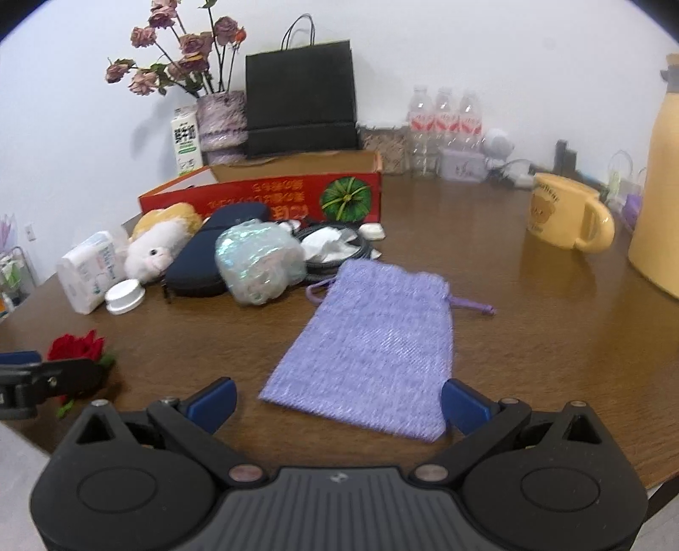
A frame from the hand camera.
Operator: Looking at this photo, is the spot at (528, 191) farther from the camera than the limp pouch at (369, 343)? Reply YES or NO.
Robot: YES
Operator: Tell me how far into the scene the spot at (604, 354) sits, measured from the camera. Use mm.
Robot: 168
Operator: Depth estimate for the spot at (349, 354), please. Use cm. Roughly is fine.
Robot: 19
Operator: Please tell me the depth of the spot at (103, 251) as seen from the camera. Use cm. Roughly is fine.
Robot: 25
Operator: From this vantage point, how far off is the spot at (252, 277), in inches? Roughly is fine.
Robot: 9
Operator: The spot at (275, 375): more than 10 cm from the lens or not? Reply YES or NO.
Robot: YES
